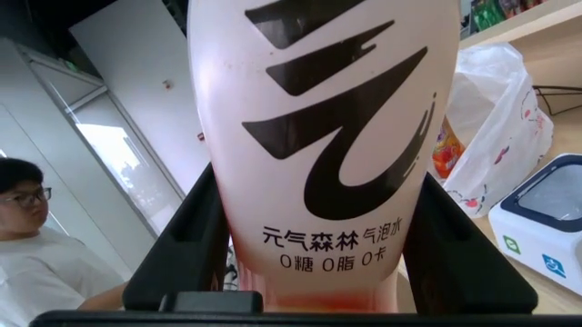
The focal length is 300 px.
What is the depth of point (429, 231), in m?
0.084
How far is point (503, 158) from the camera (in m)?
0.401
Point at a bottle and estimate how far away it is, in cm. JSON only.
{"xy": [322, 74], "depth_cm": 5.8}
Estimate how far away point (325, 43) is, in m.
0.055
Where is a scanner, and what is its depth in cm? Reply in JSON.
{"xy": [471, 291], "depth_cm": 6.6}
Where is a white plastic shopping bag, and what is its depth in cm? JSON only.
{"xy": [500, 123], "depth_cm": 39.3}
